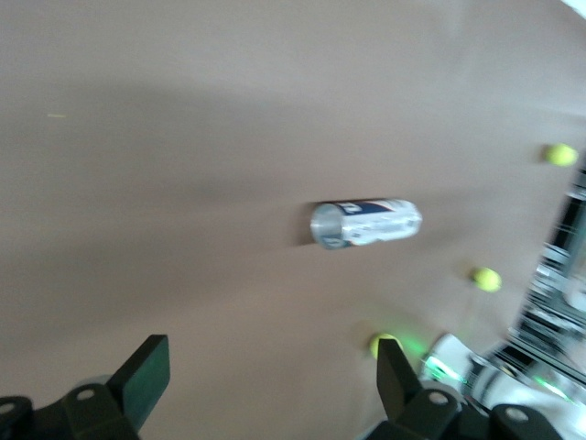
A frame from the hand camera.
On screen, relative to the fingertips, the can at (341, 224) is higher.
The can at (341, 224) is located 40.9cm from the end effector's fingertips.
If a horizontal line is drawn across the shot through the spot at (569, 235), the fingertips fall below it.
